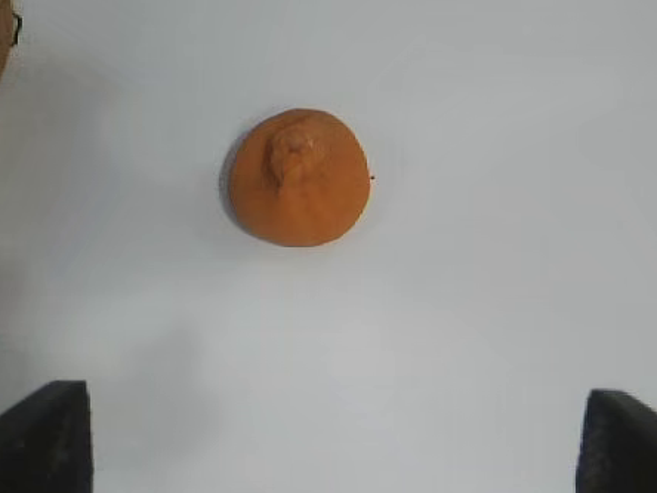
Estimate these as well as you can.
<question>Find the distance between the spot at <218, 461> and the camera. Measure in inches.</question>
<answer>Approximately 16.0 inches</answer>
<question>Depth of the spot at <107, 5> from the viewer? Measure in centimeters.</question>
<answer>Approximately 51.6 centimeters</answer>
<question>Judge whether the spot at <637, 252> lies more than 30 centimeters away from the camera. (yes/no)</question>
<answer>Yes</answer>
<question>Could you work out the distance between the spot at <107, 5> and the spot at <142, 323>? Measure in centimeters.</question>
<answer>Approximately 22.7 centimeters</answer>
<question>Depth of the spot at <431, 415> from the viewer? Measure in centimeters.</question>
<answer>Approximately 41.4 centimeters</answer>
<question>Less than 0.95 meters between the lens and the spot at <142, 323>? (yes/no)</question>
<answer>Yes</answer>
